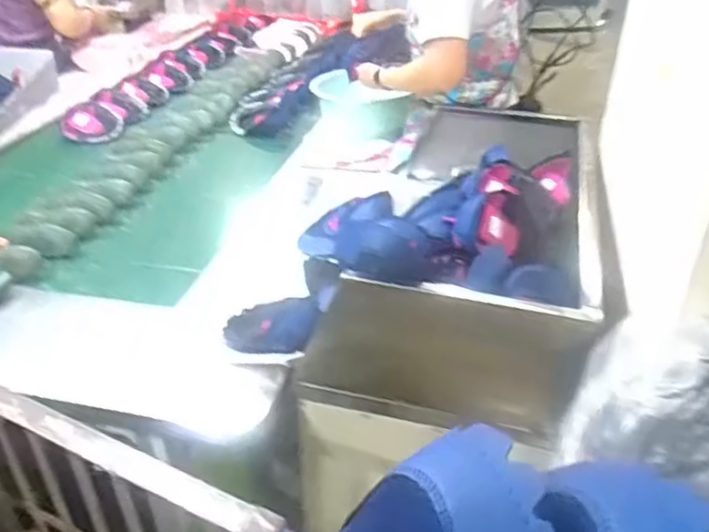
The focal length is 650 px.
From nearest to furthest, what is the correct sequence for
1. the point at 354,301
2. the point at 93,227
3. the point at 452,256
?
the point at 354,301 → the point at 452,256 → the point at 93,227

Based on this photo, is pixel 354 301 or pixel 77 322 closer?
pixel 354 301

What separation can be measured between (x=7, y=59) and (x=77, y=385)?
1383mm

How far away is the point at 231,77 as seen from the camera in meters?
2.347

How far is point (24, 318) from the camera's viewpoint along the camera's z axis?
1152 millimetres

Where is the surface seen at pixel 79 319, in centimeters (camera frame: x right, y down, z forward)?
(-50.1, 9.7, 118.1)

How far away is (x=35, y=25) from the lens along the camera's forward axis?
7.269ft

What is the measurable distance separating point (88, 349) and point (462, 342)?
69.0 cm

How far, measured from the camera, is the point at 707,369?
2.069 ft

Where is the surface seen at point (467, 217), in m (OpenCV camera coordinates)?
(0.189, -0.081, 1.082)

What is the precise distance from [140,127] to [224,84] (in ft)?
1.731

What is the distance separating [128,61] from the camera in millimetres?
2417

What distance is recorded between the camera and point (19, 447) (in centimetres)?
95.2

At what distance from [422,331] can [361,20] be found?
1.099m

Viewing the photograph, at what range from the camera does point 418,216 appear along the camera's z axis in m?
1.110

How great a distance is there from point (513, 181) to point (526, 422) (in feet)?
1.668

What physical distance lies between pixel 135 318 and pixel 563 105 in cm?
118.3

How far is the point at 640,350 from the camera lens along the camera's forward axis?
69.5 centimetres

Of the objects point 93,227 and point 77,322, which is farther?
point 93,227

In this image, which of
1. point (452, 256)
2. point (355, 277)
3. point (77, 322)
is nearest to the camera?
point (355, 277)

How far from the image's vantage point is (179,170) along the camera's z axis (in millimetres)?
1680

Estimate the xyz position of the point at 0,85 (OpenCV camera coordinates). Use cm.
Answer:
(-111.0, -56.7, 203.1)

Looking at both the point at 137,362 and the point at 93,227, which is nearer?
the point at 137,362
